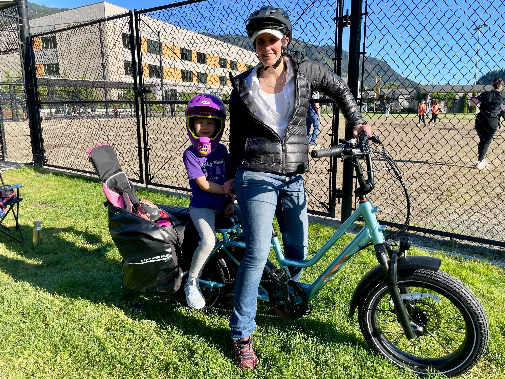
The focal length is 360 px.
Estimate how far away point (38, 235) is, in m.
4.328
